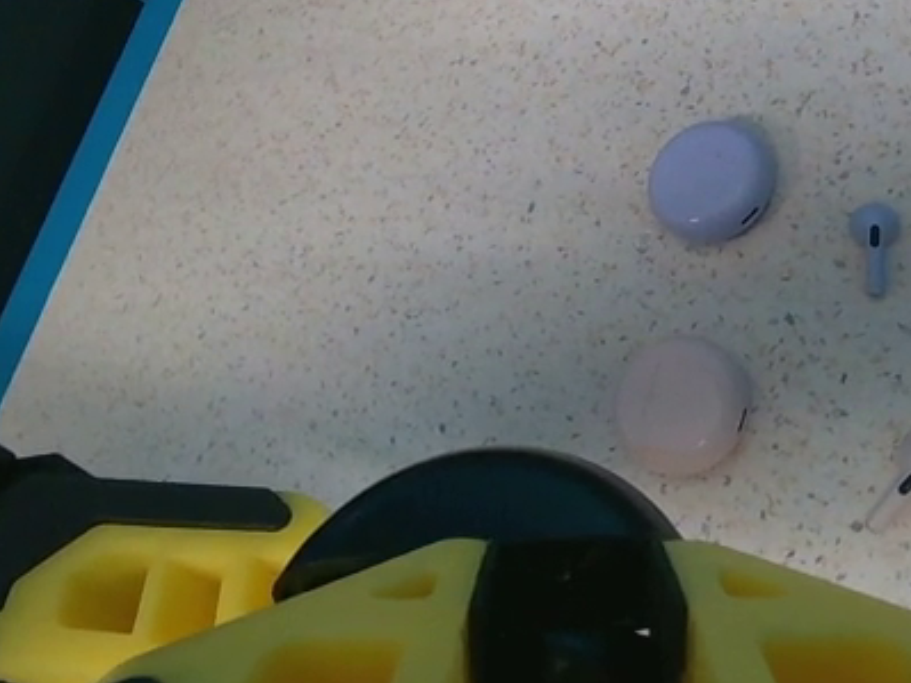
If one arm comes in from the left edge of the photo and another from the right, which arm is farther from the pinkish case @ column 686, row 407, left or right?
left
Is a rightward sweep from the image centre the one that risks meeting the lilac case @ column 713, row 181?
yes
